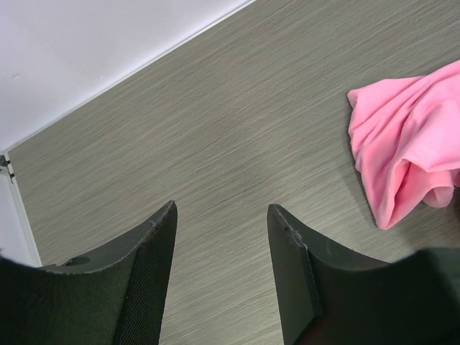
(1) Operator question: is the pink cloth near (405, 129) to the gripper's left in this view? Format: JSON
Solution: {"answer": false}
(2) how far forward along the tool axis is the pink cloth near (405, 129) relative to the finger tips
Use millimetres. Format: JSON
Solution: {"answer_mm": 186}
